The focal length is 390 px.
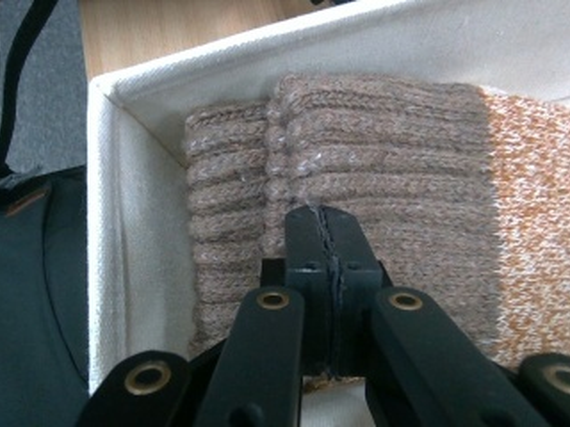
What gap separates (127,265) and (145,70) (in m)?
0.050

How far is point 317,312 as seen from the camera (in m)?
0.078

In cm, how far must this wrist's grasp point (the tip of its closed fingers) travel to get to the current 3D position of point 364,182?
2.2

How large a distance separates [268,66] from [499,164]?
7.9 cm

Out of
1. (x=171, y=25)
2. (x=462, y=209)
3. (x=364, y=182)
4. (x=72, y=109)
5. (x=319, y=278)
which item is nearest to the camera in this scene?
(x=319, y=278)

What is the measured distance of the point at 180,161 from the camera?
0.490 feet

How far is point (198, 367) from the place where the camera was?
0.201 feet

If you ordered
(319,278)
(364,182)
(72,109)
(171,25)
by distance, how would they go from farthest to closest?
(72,109) > (171,25) > (364,182) > (319,278)

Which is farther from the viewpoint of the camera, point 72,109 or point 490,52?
point 72,109

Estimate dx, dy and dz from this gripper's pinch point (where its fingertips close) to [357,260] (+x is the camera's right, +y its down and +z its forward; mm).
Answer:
(6, 3, -34)

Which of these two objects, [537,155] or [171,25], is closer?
[537,155]

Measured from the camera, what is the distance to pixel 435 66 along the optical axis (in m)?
0.131

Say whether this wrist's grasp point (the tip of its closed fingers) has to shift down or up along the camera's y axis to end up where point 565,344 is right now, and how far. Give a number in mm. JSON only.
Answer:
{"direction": "down", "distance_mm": 32}

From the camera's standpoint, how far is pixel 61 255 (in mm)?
256

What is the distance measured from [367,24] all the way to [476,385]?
0.089 metres

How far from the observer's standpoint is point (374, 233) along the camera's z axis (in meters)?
0.100

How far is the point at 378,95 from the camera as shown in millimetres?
120

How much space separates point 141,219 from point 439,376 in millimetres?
89

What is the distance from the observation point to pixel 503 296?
0.396 feet

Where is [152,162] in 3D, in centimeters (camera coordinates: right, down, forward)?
(-4.3, -1.6, 12.5)

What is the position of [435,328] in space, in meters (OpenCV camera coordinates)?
(0.025, 0.019, 0.063)

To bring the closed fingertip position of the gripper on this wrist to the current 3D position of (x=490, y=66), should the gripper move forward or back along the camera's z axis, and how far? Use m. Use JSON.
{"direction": "forward", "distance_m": 0.026}

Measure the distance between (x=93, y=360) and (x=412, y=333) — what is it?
0.059 meters

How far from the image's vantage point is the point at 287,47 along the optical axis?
0.336 feet

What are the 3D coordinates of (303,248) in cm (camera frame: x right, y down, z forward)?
(0.4, 0.8, 8.4)

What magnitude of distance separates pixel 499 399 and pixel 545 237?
0.308 ft

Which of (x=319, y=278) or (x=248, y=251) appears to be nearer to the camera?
(x=319, y=278)
